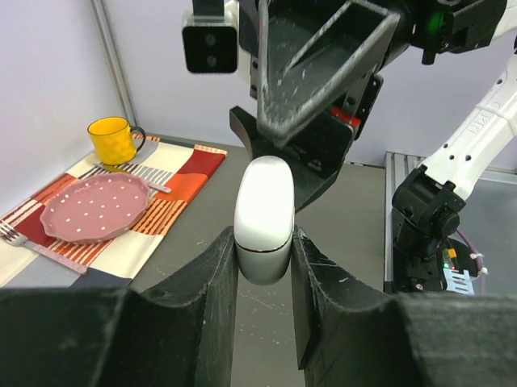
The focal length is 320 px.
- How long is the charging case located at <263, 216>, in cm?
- 5.2 centimetres
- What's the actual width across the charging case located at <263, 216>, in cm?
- 2.3 centimetres
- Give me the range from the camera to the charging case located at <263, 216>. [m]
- 0.113 metres
